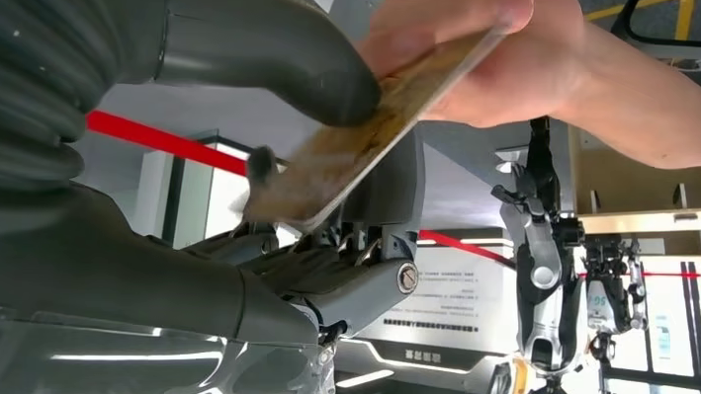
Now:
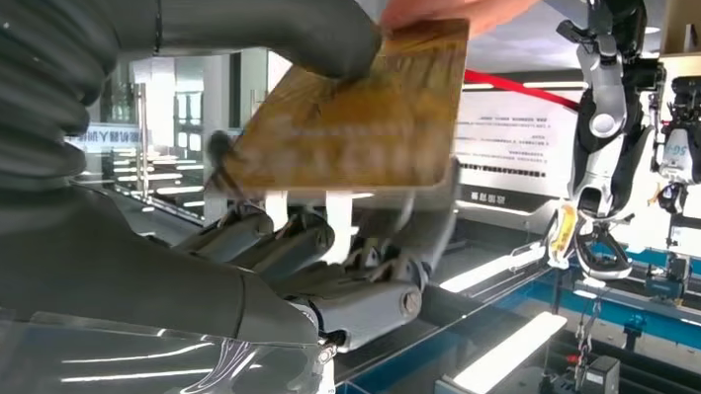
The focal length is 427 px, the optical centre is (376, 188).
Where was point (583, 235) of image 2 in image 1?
[537, 391]
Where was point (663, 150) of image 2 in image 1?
[586, 301]
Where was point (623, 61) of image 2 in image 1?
[550, 220]
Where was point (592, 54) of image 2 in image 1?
[524, 214]
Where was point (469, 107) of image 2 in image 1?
hidden
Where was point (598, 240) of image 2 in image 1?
out of view
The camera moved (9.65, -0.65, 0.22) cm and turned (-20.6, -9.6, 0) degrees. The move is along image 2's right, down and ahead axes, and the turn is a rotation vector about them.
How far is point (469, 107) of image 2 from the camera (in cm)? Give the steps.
In image 1: hidden, so can't triangulate
Depth by eye ~ 868.8 cm
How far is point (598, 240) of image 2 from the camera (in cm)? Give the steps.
In image 1: out of view, so can't triangulate
Depth by eye ~ 192.0 cm
